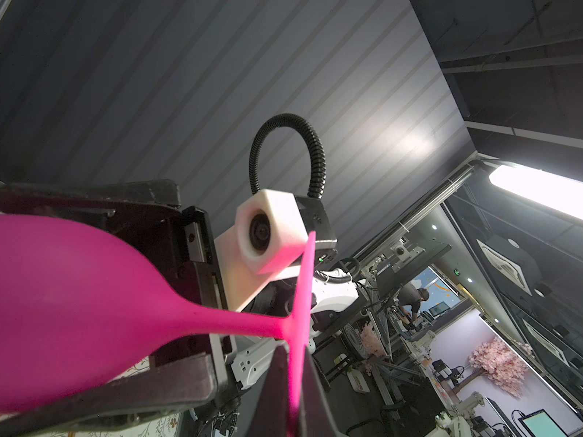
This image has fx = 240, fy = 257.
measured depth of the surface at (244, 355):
51.4 cm.
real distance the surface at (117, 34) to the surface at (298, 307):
67.8 cm.
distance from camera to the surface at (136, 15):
50.2 cm.
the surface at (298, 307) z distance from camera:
9.5 cm.
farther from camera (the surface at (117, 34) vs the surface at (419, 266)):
The surface at (419, 266).
